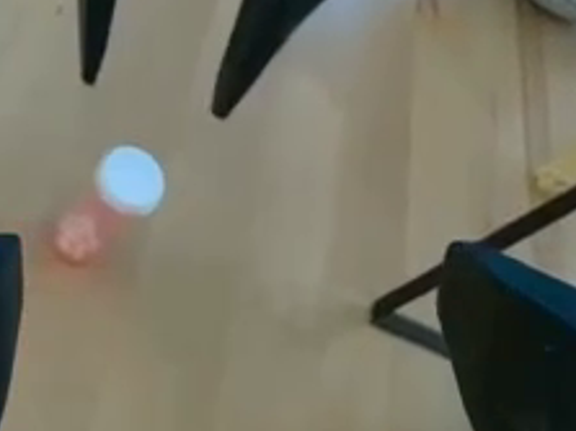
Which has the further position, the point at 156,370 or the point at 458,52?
the point at 458,52

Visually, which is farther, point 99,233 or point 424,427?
point 424,427

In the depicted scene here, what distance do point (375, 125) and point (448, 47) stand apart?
0.127m

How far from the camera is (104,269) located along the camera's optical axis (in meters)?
0.372

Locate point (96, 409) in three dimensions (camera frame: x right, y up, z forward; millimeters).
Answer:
(-78, -78, 338)

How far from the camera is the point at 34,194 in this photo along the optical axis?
0.363 metres

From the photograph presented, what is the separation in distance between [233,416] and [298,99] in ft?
0.634

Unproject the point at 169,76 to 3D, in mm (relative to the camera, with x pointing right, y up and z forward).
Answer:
(-64, 74, 438)

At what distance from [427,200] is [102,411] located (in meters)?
0.247

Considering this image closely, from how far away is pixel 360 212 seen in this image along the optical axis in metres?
0.471

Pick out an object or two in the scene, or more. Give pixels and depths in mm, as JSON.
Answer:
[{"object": "orange bottle", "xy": [107, 205], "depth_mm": 352}]

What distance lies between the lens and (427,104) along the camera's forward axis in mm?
557

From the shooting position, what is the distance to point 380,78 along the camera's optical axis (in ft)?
1.780

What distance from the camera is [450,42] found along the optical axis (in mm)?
611

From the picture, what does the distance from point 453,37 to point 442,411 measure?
0.944 ft

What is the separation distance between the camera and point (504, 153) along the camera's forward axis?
22.81 inches

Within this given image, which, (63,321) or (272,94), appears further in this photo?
(272,94)

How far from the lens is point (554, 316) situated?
0.285ft
